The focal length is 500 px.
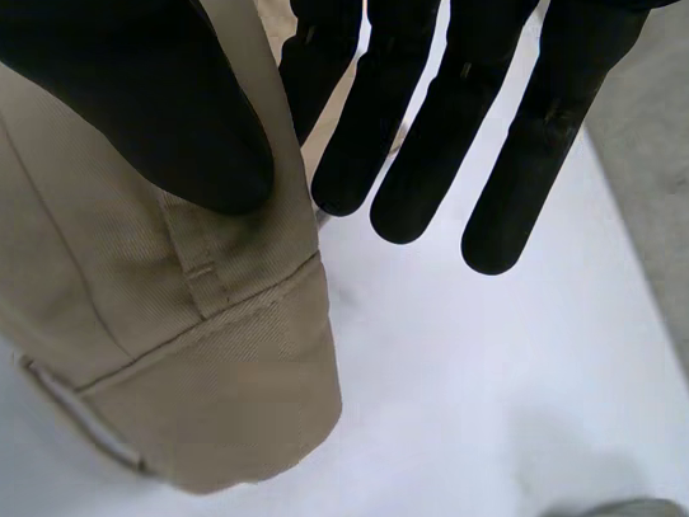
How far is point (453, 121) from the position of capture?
0.455 feet

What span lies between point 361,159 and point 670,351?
64.2cm

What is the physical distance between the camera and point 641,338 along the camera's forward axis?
2.006ft

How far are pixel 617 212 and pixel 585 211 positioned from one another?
0.077 meters

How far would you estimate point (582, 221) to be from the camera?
2.000 ft

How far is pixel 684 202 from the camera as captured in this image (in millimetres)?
610

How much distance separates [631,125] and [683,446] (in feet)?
1.301

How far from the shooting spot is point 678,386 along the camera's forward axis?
0.614 meters

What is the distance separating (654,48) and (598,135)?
0.381 ft

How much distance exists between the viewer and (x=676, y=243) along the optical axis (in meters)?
0.623

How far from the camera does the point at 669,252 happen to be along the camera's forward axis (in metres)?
0.630

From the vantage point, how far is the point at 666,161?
61.8 cm

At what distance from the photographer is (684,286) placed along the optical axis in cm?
62.2

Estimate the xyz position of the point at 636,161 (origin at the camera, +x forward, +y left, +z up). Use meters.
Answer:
(0.644, -0.374, 0.124)

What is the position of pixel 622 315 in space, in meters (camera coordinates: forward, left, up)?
(0.603, -0.333, -0.068)

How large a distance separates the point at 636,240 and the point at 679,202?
0.223ft

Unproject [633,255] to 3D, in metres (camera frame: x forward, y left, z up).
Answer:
(0.641, -0.368, 0.003)
